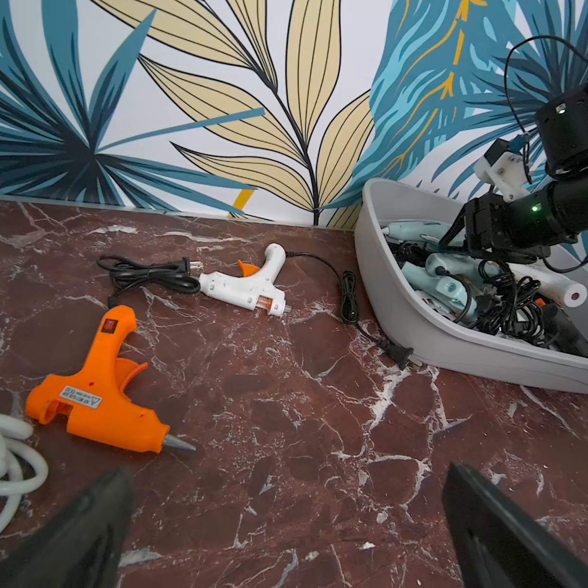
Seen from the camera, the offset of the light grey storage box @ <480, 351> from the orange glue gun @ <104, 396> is 36.7 cm right, 1.3 cm up and 12.4 cm forward.
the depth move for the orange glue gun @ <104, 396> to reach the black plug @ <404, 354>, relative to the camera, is farther
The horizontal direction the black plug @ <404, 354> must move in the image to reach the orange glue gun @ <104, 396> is left.
